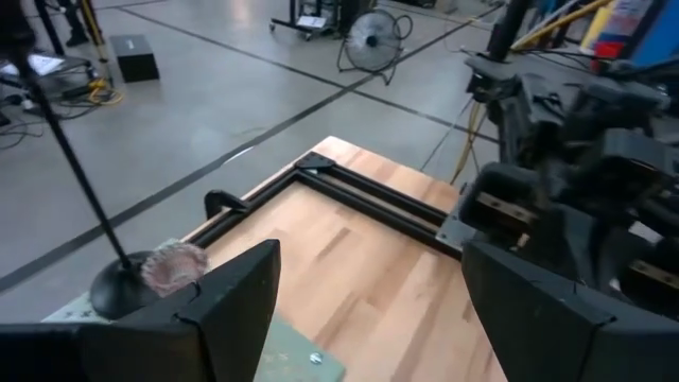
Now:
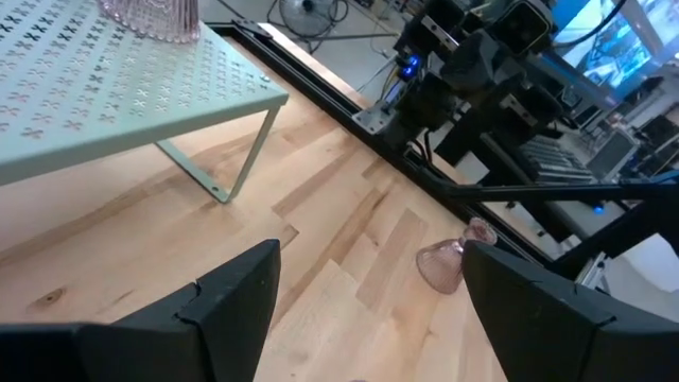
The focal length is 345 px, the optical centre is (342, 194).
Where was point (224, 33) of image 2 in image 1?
[291, 180]
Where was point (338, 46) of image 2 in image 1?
[413, 62]
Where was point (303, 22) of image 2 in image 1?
[372, 58]
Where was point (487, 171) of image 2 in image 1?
hidden
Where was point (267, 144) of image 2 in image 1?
[352, 323]
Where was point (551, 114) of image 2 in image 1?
out of view
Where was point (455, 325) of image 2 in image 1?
out of view
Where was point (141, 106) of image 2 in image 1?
out of view
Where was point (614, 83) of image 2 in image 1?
out of view
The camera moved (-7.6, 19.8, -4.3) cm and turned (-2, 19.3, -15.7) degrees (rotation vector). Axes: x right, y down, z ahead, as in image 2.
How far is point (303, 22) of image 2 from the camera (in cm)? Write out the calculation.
Same point in image 1: (372, 58)
Lens distortion: small
With the camera's turn undone = (372, 58) rotated by (2, -19.3, 15.7) degrees = (294, 40)
Parallax in y = 40 - 22 = 18 px
Pixels from centre = 40 - 194 = -154 px
Depth = (focal length · move down - pixels from centre · move ahead) / parallax = (345 · 19.8 - (-154) · (-4.3)) / 18 = (6831 - 662.2) / 18 = 6168.8 / 18 = 342.7 cm
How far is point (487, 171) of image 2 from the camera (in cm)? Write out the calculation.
Same point in image 1: hidden, so can't triangulate
Depth ≈ 87.3 cm
